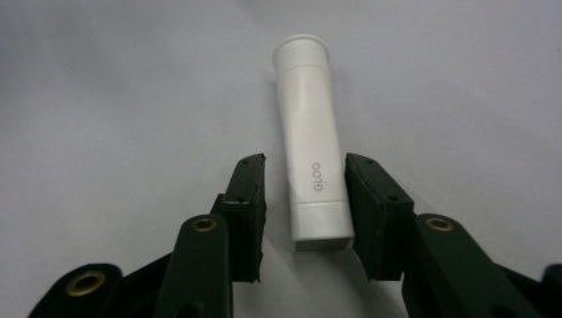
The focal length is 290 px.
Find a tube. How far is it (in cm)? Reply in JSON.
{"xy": [312, 145], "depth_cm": 10.2}
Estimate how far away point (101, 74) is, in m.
0.159
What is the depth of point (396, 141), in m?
0.126
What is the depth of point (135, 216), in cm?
11.4
